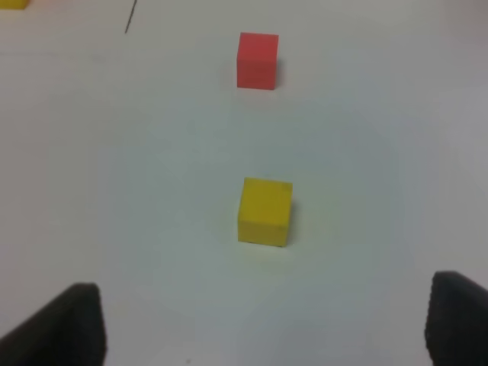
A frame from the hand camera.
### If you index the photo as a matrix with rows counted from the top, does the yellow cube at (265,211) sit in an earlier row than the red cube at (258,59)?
No.

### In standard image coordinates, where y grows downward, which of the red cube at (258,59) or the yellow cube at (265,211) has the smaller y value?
The red cube.

